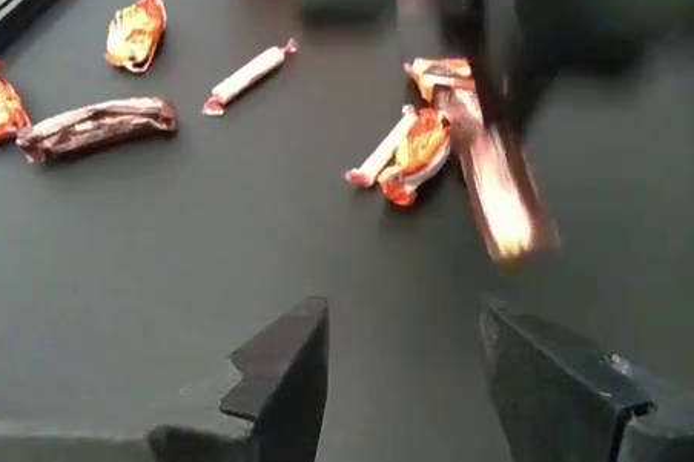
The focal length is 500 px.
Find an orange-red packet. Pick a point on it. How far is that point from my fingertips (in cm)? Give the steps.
Where the fingertips would meet: pixel (401, 324), depth ≈ 11.0 cm
Orange-red packet: pixel (138, 25), depth ≈ 38.1 cm
Ahead = object depth - fingertip depth = 38.1 - 11.0 = 27.1 cm
Right of the fingertips ≈ -17.7 cm
Down from the fingertips ≈ -18.3 cm
Total distance = sqrt(ahead^2 + right^2 + down^2) = sqrt(27.1^2 + (-17.7)^2 + (-18.3)^2) = 37.2 cm
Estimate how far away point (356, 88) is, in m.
0.373
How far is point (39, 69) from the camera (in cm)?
38.3
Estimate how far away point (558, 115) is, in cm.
35.9
